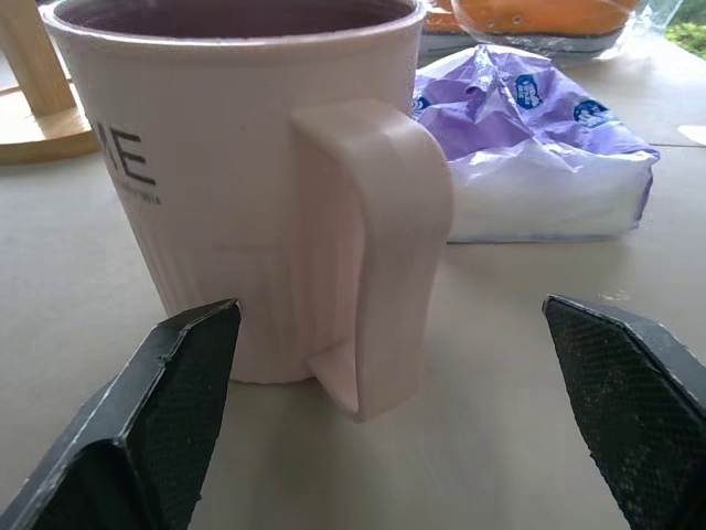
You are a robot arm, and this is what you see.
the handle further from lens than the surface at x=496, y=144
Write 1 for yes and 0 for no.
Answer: 0
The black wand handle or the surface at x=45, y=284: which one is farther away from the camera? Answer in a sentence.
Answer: I can't spot any black wand handle.
